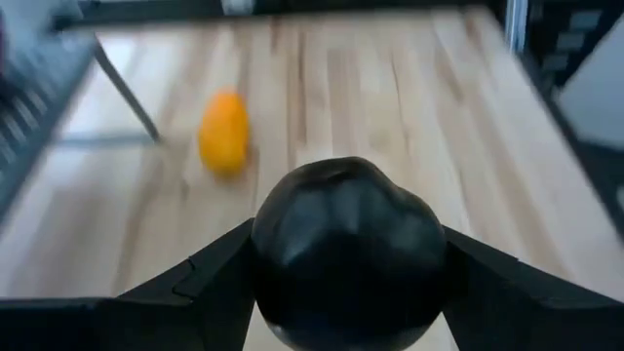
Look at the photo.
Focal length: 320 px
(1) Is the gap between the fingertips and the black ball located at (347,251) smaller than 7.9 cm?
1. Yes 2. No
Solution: 1.
